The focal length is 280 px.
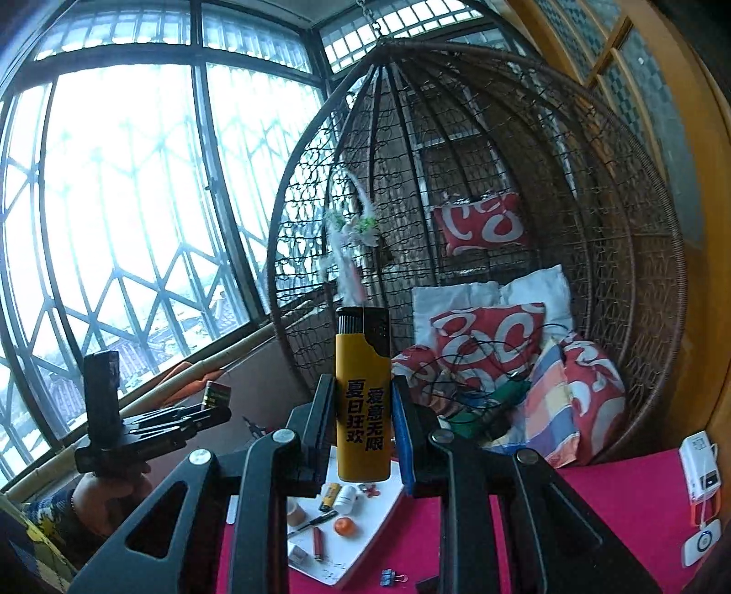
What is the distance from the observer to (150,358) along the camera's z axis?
2.274ft

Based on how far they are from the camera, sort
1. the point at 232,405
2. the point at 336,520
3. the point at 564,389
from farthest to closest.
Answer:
1. the point at 232,405
2. the point at 564,389
3. the point at 336,520

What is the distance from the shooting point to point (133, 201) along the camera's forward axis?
643 millimetres

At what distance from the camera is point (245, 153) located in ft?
3.38

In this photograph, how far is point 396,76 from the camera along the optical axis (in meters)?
0.51

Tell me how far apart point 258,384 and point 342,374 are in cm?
79.6

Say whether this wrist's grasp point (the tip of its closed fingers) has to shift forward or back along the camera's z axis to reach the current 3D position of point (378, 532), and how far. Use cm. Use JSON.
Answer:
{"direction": "forward", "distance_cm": 24.6}

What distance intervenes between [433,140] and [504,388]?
2.851 feet

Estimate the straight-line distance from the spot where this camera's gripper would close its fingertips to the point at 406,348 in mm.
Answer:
874

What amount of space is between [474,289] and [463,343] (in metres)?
0.23

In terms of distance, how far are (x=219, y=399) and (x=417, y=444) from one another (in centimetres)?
24.5

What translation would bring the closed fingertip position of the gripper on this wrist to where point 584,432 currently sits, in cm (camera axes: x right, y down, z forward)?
(38.9, 18.3, 21.7)

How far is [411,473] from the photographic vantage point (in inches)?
2.72

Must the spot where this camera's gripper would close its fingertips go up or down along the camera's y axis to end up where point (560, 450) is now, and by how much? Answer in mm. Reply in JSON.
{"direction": "down", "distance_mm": 231}

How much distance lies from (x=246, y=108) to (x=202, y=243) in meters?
0.72

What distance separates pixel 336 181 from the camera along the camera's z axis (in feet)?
2.40

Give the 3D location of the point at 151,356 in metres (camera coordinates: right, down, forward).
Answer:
(-0.677, 0.155, 0.697)

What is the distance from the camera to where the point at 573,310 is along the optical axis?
69.4 centimetres

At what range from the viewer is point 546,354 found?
624mm

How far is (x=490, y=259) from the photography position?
0.96 metres

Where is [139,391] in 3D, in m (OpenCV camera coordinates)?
(-0.651, 0.241, 0.592)

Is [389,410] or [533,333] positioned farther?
[533,333]

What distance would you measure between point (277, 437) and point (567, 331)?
87.2 cm

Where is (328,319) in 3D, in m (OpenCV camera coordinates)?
(-0.113, 0.037, 0.887)

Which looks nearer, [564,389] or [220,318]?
[564,389]

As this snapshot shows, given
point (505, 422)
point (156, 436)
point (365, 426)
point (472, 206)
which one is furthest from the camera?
point (472, 206)

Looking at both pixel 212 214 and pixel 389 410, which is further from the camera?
pixel 212 214
